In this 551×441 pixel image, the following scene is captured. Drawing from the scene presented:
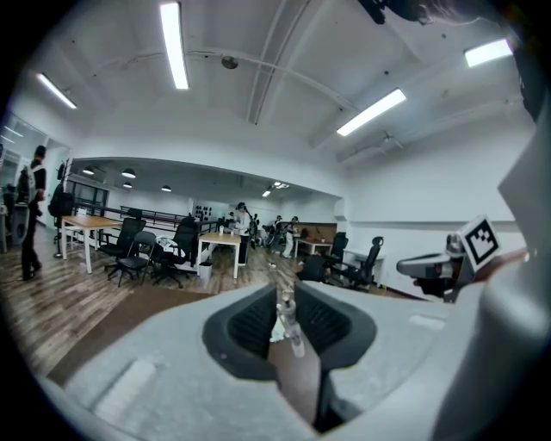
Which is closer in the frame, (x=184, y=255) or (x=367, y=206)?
(x=184, y=255)

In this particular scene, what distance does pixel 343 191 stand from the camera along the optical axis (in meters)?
3.396

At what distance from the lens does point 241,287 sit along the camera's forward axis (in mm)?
2035

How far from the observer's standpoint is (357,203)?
310.1cm

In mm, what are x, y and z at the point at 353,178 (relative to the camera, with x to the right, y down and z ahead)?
(1979, -1108, 3269)

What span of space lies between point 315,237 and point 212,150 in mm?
4172

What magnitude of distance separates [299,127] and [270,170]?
4.139ft

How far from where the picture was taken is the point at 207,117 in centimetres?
216.9

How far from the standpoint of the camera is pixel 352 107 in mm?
1531

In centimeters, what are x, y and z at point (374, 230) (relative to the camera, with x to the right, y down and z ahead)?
(218.0, 27.6, 267.7)

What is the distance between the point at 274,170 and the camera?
8.951ft

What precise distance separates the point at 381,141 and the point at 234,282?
3.965 meters

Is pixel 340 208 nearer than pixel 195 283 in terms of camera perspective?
No

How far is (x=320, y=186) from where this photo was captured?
313.3 cm

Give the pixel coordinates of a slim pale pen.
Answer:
[288,326]

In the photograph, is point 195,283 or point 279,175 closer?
point 195,283

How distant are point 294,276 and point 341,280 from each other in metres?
1.067

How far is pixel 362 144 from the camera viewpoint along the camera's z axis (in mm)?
2545
